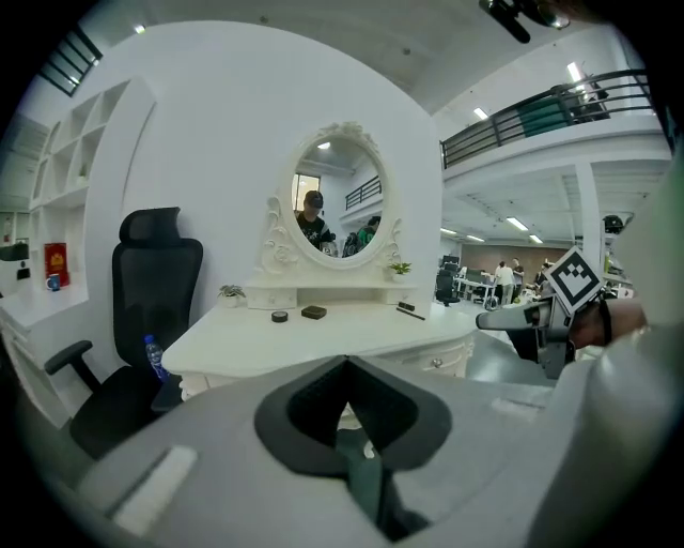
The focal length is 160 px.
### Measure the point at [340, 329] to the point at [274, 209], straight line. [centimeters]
51.0

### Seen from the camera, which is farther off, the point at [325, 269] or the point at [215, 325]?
point at [325, 269]

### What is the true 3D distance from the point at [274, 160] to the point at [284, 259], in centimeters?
46.8

